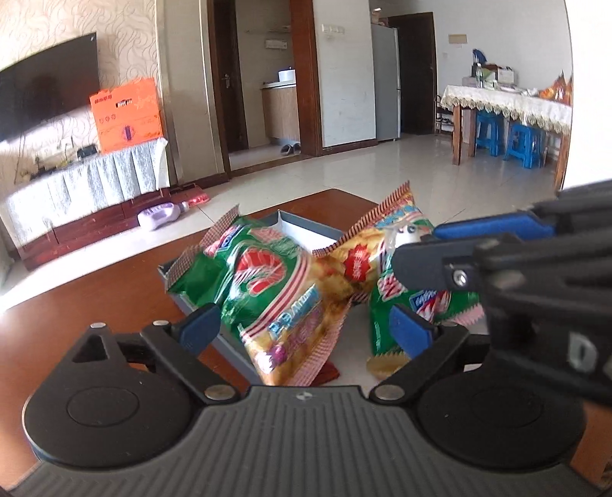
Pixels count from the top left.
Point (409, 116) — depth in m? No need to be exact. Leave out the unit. 4.1
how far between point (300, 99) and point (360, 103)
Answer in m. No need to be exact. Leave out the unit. 0.7
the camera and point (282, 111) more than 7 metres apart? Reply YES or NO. NO.
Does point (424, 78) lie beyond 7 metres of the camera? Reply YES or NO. NO.
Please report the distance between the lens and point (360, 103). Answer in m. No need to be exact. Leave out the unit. 2.8
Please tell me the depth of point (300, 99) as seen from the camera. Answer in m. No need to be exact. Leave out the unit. 2.6
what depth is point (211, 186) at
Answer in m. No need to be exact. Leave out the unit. 2.2
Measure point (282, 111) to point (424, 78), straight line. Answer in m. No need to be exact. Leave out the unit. 2.4
